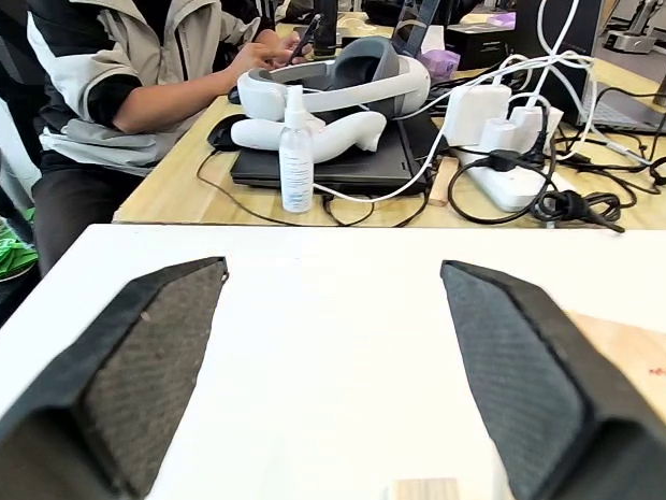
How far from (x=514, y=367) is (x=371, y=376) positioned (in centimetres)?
20.1

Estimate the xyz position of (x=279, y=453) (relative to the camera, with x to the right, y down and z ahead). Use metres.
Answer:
(-0.034, 0.132, 0.208)

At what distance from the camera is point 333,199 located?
0.436 m

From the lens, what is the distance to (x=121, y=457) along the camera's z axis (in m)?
0.055

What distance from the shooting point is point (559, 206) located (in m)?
0.384

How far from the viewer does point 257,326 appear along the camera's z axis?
0.284 meters

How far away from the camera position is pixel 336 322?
28.8cm

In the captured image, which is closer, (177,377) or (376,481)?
(177,377)

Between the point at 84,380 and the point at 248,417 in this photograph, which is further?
the point at 248,417

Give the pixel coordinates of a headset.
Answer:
(336, 82)

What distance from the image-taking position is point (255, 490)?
0.634ft

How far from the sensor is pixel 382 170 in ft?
1.483

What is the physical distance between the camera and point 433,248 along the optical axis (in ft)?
1.205

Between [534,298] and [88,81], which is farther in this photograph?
[88,81]

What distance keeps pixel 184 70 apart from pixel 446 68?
62.3 centimetres

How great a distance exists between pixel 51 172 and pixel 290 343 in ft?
2.744

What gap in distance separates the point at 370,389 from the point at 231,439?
0.331 feet

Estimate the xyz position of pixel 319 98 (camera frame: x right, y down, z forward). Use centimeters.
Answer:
(-1.9, -21.1, 46.0)

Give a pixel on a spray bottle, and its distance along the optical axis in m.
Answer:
[297,153], 0.364 m
